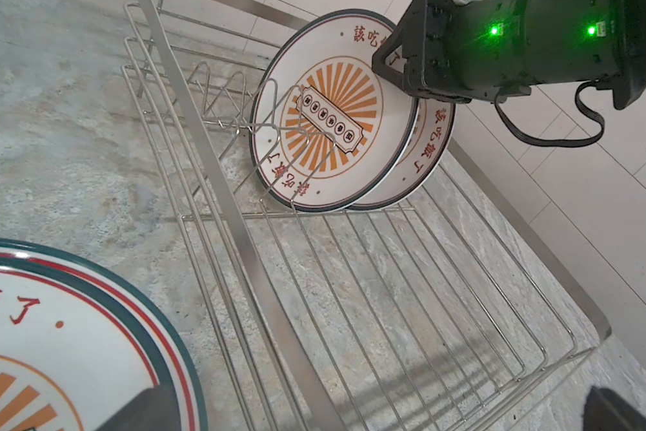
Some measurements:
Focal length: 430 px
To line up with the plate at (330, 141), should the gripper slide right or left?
left

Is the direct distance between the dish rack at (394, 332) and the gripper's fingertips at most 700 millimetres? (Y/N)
Y

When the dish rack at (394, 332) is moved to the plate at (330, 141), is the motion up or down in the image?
up

